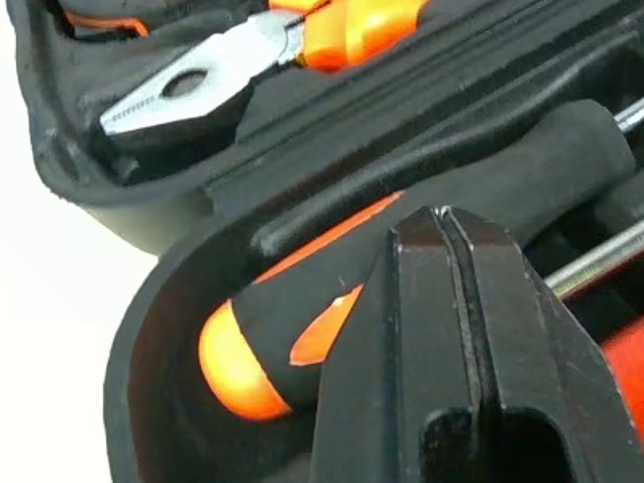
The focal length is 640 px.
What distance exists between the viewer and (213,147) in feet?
0.468

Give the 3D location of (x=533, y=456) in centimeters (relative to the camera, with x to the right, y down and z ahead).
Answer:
(1.9, 2.0, 5.7)

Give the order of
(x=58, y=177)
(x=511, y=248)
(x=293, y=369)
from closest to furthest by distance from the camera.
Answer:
(x=511, y=248)
(x=293, y=369)
(x=58, y=177)

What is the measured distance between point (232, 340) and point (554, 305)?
5.4 cm

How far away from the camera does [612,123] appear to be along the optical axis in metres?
0.113

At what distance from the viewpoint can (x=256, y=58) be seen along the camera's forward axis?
0.142 meters

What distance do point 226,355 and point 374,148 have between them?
0.151 ft

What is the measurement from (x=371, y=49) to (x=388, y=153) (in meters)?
0.029

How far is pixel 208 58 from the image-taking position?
0.146m

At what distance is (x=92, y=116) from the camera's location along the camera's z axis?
14.3 centimetres

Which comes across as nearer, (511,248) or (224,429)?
(511,248)

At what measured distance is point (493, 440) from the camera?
58 mm

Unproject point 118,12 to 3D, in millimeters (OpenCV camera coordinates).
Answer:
(-49, -56, 156)

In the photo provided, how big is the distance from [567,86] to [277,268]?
0.224ft

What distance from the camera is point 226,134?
0.141 m

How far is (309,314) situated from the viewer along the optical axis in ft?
0.341

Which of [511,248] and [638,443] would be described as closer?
[638,443]

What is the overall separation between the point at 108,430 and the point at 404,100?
76 millimetres

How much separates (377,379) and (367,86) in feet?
0.251

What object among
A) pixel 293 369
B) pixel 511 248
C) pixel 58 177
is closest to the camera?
pixel 511 248

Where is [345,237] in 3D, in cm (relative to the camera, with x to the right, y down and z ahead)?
(0.4, -0.1, 11.2)

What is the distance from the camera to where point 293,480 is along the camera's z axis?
3.85 inches
